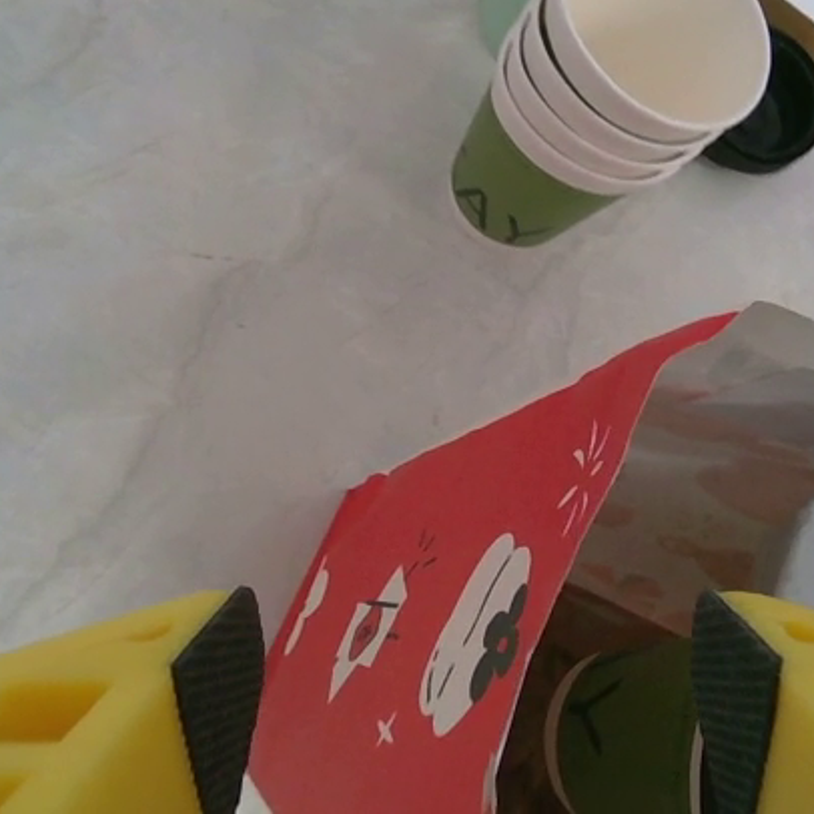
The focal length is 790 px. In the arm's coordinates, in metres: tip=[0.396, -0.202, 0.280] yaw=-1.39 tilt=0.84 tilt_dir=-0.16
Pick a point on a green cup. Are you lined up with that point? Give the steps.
Green cup: at (624, 744)
Where the gripper would land, going straight down: (254, 610)
Gap right in the picture ≈ 0.098 m
Gap up in the picture ≈ -0.037 m
Picture right, in the arm's axes = (cos(yaw), sin(yaw)) = (cos(-1.39), sin(-1.39)) = (0.180, -0.984)
Picture up, in the arm's axes = (-sin(yaw), cos(yaw)) = (0.984, 0.180)
Move = gap right · picture right + gap up · picture up = 0.098 · (0.180, -0.984) + (-0.037) · (0.984, 0.180) = (-0.019, -0.103) m
Target = tip + move = (0.396, -0.202) + (-0.019, -0.103) = (0.377, -0.305) m
Distance to move = √((-0.019)² + (-0.103)²) = 0.105 m
Lined up (within 0.02 m)? 0.105 ≥ 0.02, so no
